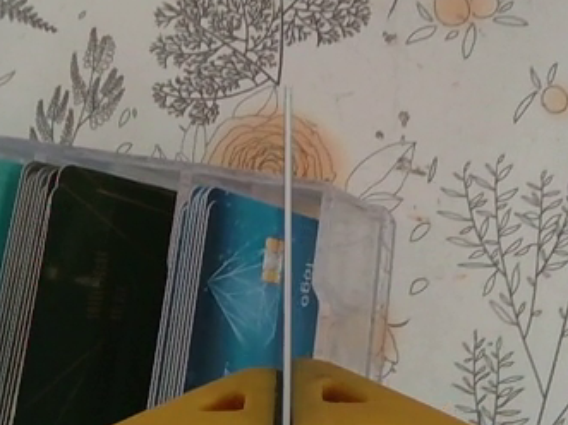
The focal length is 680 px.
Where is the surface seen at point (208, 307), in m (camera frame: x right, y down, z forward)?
(-0.017, 0.021, 0.151)

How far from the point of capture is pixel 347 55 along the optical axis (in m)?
0.209

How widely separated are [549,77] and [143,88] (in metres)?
0.126

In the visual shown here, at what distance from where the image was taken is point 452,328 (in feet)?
0.642

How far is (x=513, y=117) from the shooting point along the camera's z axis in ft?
0.664

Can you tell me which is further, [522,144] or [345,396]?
[522,144]

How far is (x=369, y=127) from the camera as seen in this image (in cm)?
20.5

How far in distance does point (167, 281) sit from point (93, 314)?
1.8cm

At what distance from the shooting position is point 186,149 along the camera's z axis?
20.9 cm

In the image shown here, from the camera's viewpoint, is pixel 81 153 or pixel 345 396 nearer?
pixel 345 396

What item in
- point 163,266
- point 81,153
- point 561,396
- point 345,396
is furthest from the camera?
point 81,153

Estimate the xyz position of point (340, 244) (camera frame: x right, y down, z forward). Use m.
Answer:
(0.016, 0.009, 0.200)

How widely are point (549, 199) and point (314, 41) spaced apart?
0.085 meters

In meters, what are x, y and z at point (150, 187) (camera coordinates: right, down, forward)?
(-0.032, -0.006, 0.161)

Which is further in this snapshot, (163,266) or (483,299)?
(483,299)

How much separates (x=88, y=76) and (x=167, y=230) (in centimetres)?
7.9

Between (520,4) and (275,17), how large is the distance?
77mm

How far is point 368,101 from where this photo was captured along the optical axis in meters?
0.206

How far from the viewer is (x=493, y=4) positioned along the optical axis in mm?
207

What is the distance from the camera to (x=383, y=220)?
20.0 centimetres

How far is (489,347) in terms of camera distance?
194 mm

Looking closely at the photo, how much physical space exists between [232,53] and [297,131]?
0.109ft

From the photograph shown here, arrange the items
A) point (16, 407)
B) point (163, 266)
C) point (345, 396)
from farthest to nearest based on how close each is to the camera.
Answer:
point (163, 266) → point (16, 407) → point (345, 396)
